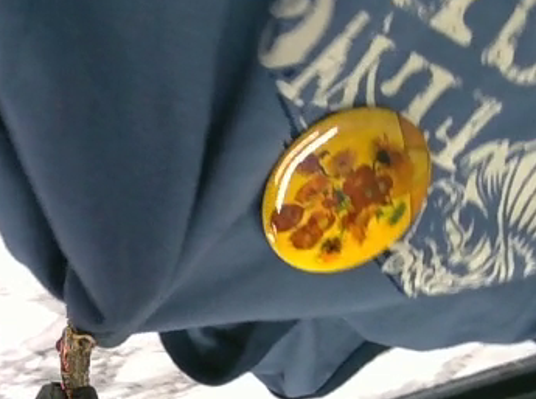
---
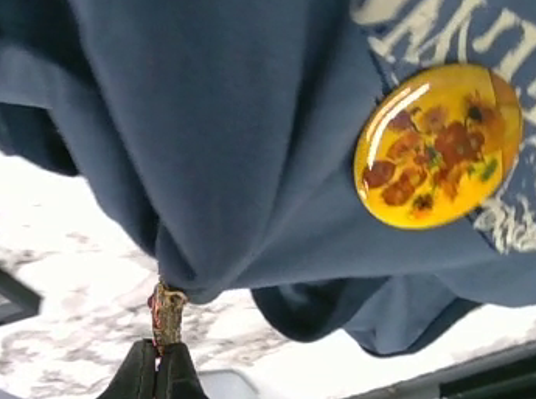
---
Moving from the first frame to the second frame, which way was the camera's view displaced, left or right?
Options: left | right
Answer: left
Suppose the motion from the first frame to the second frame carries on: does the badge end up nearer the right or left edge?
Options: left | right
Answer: right
